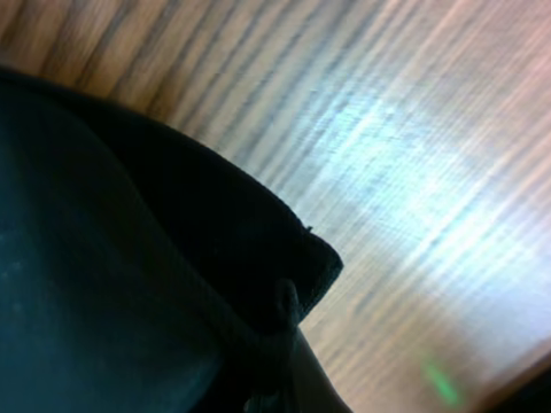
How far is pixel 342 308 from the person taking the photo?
0.578 feet

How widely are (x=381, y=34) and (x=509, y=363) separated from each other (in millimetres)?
253

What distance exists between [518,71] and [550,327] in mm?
194

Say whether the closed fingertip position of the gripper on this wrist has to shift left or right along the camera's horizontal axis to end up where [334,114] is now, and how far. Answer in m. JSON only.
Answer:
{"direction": "right", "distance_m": 0.020}

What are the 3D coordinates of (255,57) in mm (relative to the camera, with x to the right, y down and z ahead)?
(-6, -41, 103)

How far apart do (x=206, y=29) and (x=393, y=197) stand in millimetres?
91

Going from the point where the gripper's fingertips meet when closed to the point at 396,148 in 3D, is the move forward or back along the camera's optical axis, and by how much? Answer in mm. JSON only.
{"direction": "forward", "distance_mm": 38}

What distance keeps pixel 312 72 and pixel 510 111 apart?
79 millimetres

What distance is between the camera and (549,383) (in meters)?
0.280

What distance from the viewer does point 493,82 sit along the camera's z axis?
12.7 cm

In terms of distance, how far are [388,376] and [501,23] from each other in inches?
7.62

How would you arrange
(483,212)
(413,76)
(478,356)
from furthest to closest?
1. (478,356)
2. (483,212)
3. (413,76)

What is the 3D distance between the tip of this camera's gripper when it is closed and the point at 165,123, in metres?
0.067

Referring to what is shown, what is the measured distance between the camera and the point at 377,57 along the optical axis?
11.2cm

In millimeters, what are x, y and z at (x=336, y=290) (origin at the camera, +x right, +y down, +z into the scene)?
(28, 38, 168)

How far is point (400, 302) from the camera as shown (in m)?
0.185

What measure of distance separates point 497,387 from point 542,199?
179 mm

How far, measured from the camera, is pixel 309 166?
128mm

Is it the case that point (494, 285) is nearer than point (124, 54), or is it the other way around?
point (124, 54)

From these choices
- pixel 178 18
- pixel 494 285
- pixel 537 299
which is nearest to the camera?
pixel 178 18

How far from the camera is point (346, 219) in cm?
14.6

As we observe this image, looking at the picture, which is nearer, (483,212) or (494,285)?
(483,212)

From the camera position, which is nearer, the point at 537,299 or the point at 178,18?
the point at 178,18

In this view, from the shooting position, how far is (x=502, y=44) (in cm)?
12.0

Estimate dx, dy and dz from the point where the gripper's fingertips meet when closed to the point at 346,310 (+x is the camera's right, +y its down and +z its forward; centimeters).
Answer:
(3.5, 1.5, 8.3)

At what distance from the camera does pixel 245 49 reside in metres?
0.101

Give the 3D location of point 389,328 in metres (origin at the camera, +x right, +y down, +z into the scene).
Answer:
(0.060, 0.064, 0.196)
